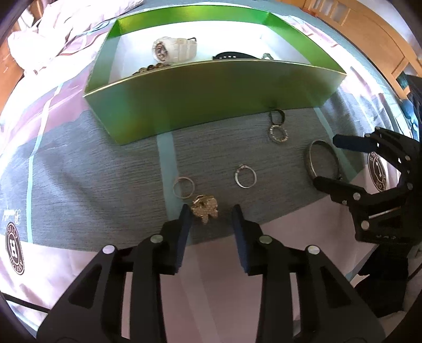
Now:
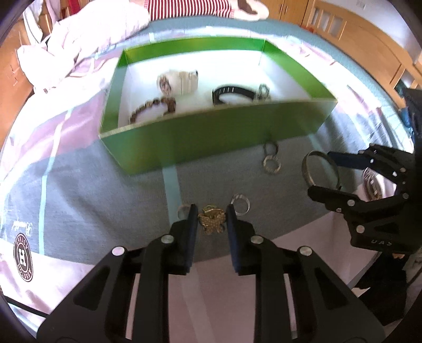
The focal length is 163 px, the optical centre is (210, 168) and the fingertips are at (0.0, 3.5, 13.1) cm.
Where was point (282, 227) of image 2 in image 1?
[288, 204]
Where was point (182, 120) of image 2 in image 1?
[178, 75]
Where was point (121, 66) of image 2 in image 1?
[114, 36]
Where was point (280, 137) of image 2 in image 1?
[286, 107]
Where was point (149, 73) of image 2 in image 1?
[143, 43]
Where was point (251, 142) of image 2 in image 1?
[256, 109]
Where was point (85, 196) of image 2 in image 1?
[71, 172]
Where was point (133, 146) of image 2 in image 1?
[123, 109]
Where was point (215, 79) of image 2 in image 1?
[215, 48]
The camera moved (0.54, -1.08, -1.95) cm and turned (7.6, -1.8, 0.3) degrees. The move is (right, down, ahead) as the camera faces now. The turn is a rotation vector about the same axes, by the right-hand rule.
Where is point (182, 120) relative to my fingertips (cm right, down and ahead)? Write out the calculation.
Same point in image 1: (178, 75)
Lens distortion: too large to triangulate
Estimated depth ~ 12.1 cm
Right of the camera ~ -2.2 cm
Down from the camera ~ -3.7 cm
From the fingertips = (right, down, depth) - fingertips = (-2.2, -3.7, 12.1) - (0.0, 3.5, 13.1) = (-2.2, -7.2, -1.0) cm
Would the fingertips close on that exact spot? no
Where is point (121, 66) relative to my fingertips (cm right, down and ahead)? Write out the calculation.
Same point in image 1: (114, 36)
Lens distortion: too large to triangulate
Estimated depth ~ 18.0 cm
Right of the camera ~ -13.2 cm
Down from the camera ~ -15.1 cm
From the fingertips = (right, down, depth) - fingertips = (-13.2, -15.1, 18.0) - (0.0, 3.5, 13.1) = (-13.2, -18.6, 4.9) cm
Would the fingertips close on that exact spot? no
